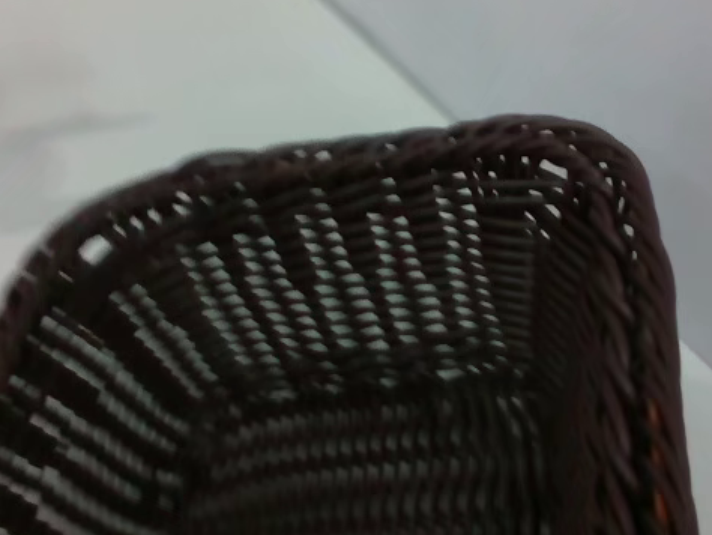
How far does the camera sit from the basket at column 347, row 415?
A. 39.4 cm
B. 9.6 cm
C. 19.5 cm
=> A
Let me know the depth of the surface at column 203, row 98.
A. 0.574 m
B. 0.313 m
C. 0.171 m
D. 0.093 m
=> A
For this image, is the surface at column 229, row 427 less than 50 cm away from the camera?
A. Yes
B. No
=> A
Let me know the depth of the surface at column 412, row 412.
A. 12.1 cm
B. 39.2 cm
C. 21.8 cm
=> B
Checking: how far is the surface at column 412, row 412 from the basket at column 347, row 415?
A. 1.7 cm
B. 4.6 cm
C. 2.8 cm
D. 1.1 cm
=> C
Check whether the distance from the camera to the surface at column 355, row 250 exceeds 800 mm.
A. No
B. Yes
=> A
